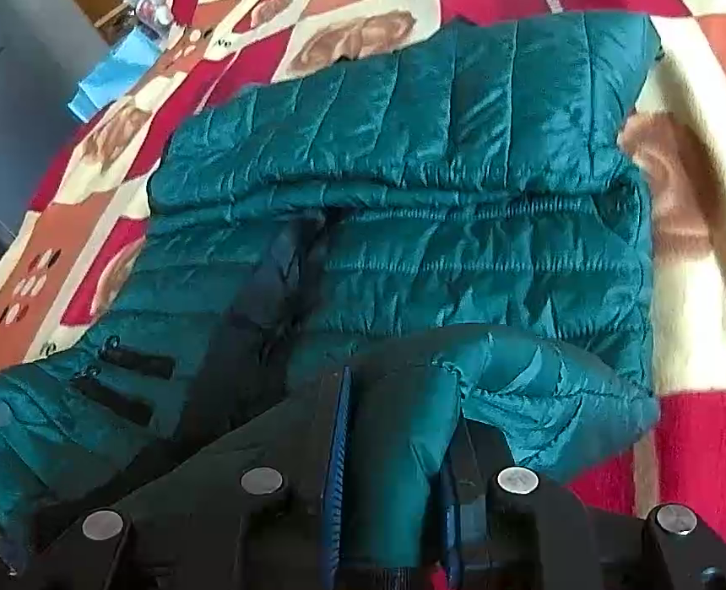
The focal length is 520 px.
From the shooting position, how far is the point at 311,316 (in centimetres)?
32.4

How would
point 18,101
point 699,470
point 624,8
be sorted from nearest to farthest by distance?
1. point 699,470
2. point 624,8
3. point 18,101

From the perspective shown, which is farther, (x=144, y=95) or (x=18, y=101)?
(x=18, y=101)

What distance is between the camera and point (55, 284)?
2.077 ft

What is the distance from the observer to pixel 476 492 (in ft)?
0.27

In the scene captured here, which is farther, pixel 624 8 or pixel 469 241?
pixel 624 8

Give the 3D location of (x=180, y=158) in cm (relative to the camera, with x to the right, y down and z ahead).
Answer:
(-17.4, -12.7, 46.1)

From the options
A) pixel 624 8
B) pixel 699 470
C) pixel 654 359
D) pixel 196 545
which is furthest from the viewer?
pixel 624 8

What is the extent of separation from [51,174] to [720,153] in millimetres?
1039

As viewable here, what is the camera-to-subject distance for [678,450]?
7.78 inches

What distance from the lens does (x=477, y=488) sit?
0.272 feet

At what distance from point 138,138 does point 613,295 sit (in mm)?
778

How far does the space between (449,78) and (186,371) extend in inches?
10.98

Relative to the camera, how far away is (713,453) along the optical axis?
0.19 meters

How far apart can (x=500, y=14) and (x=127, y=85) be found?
1057 mm

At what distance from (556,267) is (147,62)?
4.157 ft

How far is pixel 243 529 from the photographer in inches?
2.81

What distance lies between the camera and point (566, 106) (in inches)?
11.23

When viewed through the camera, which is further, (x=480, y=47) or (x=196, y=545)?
(x=480, y=47)

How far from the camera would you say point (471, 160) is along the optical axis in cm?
30.2

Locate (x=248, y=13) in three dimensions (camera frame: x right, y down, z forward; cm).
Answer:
(-24.7, -58.9, 96.4)

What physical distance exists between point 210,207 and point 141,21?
1241mm

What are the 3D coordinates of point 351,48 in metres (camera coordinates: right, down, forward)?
(-0.016, -0.318, 0.621)
